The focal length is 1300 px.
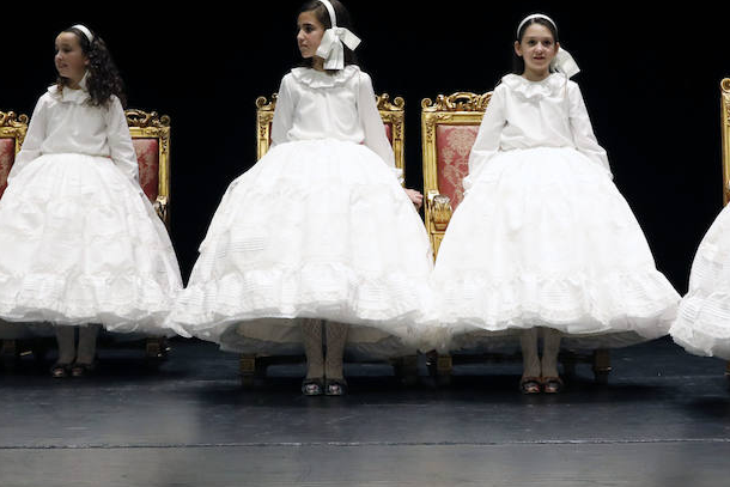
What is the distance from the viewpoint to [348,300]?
4.29 metres

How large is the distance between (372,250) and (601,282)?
2.58 feet

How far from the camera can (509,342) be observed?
487 cm

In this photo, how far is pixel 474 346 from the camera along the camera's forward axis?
4852mm

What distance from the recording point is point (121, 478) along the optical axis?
3042 mm

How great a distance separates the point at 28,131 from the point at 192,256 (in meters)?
1.30

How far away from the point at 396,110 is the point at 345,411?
186cm

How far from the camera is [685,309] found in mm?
4029

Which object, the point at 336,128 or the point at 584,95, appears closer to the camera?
the point at 336,128

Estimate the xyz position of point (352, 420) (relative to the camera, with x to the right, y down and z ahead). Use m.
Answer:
(-0.03, 0.53, 3.94)

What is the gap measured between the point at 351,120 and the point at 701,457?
2152mm

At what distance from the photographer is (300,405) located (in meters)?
4.33

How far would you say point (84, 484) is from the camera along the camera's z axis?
9.76ft

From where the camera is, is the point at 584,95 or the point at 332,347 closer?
the point at 332,347

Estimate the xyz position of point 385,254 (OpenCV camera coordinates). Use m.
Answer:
(0.07, 0.04, 4.48)

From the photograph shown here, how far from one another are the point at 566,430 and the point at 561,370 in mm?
1421

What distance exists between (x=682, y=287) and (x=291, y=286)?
8.98ft

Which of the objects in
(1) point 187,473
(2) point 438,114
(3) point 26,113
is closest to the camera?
(1) point 187,473

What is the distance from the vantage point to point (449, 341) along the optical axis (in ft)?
15.2

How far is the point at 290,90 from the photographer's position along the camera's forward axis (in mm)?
4885

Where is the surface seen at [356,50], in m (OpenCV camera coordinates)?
(-0.04, -0.94, 6.35)

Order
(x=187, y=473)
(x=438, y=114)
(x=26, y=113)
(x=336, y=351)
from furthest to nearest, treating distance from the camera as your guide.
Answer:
1. (x=26, y=113)
2. (x=438, y=114)
3. (x=336, y=351)
4. (x=187, y=473)
